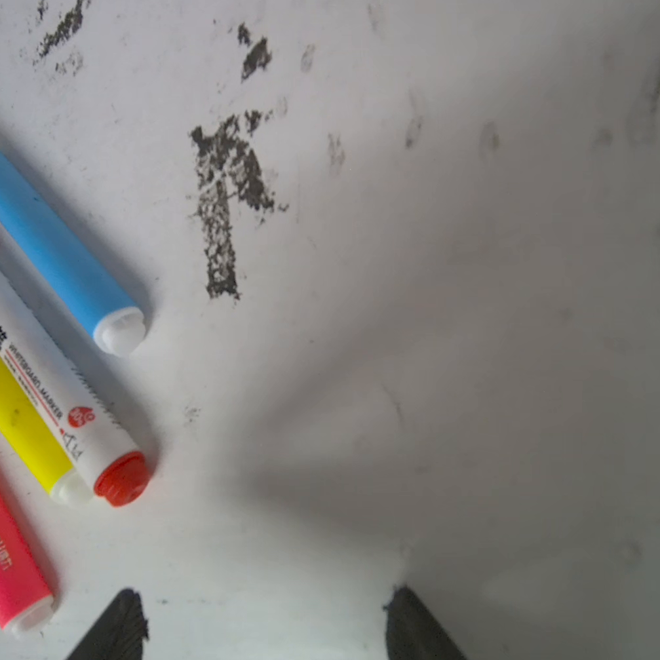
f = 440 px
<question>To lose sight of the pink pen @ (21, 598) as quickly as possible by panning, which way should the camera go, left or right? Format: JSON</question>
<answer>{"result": "right"}</answer>
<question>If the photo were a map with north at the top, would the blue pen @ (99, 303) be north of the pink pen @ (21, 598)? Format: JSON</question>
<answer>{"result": "yes"}</answer>
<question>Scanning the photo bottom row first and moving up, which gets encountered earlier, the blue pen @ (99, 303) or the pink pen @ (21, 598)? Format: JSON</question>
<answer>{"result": "the pink pen"}</answer>
